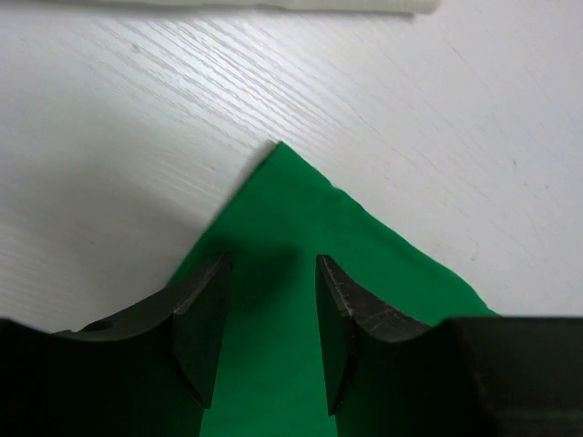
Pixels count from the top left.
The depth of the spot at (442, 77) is 17.0 cm.
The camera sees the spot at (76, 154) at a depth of 12.4 cm.
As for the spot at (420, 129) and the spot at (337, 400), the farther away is the spot at (420, 129).
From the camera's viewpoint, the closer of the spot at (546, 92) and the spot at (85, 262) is the spot at (85, 262).
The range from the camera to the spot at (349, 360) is 7.8 cm.
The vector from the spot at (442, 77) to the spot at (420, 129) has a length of 2.6 cm.
